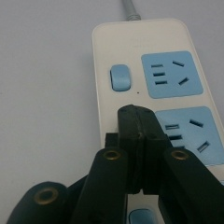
Question: Estimate the distance between the camera and the blue rocker switch located at (120, 77).
Answer: around 12.5 centimetres

Question: Estimate the distance between the camera and the spot at pixel (75, 163).
Answer: around 13.5 centimetres

Question: Estimate the distance between the camera and the spot at pixel (126, 26).
Answer: around 14.7 centimetres

Question: Estimate the distance between the camera and the spot at pixel (181, 71).
Answer: around 12.9 centimetres

